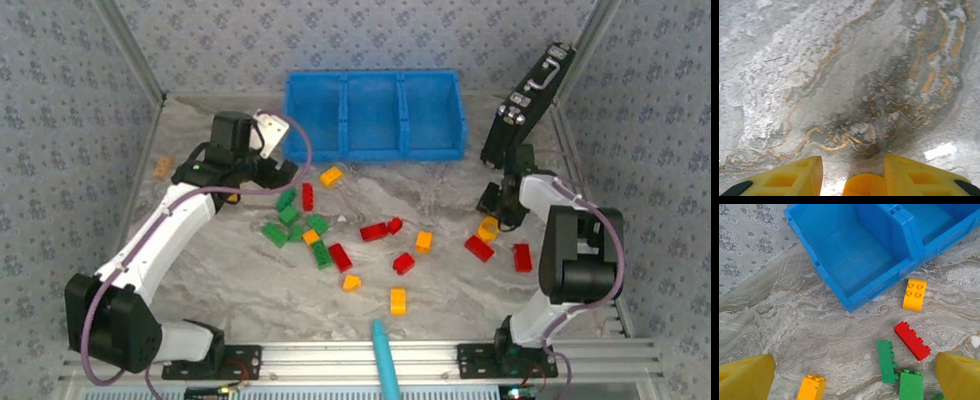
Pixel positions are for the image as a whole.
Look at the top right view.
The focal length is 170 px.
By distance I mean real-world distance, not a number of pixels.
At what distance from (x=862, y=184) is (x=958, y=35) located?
3.98 inches

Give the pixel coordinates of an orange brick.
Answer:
(861,189)

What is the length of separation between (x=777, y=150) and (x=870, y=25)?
0.104 meters

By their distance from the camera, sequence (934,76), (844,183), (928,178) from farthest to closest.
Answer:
1. (844,183)
2. (934,76)
3. (928,178)

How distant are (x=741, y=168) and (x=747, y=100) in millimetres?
56

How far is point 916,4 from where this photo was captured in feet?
0.283

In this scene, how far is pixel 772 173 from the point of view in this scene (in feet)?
0.229

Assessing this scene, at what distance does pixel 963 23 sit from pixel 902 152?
0.078 metres

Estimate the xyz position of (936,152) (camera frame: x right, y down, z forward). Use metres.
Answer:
(0.052, 0.033, 0.099)

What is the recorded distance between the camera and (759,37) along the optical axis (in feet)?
0.348

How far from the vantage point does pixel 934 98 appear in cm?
9.3

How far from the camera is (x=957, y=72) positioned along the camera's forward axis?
89 mm

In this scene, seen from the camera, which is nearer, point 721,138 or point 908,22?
point 908,22

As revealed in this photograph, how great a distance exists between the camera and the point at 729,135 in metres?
0.125

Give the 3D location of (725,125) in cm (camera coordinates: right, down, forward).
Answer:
(-9.2, 2.0, 12.4)

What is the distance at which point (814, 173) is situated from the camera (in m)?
0.076

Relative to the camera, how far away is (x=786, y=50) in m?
0.104

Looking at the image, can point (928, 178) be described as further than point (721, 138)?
No
